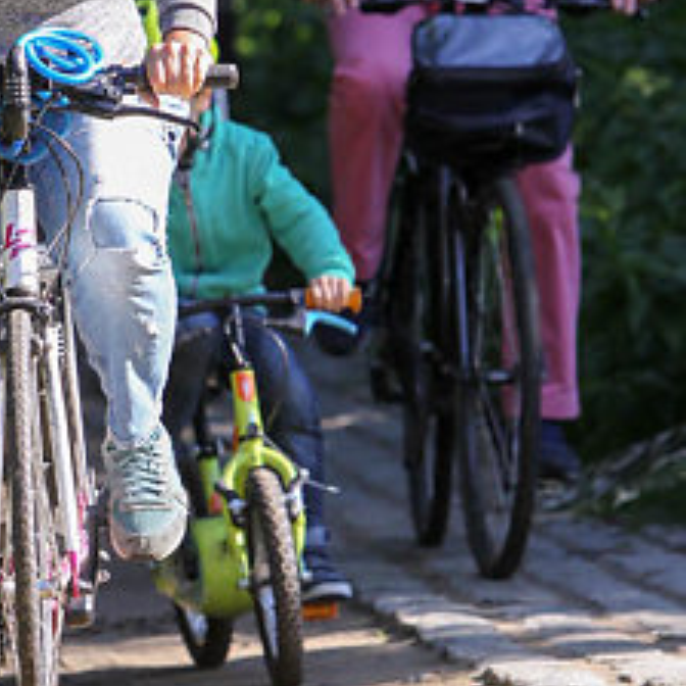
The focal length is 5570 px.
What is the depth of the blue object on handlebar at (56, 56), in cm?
939.1
